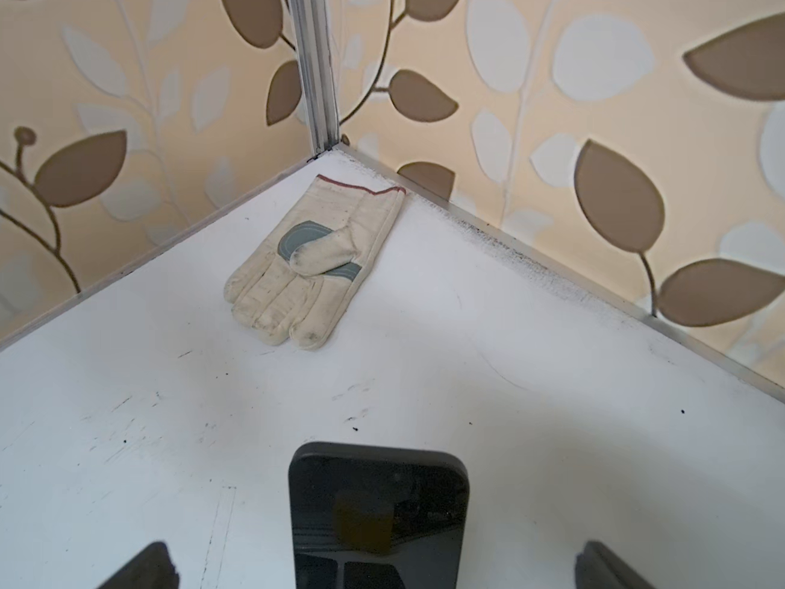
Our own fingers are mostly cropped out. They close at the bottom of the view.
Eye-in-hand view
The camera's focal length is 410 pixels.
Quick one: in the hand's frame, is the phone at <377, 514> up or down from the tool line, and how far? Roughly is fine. 2 in down.
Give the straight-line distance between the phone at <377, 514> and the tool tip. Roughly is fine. 3 in.
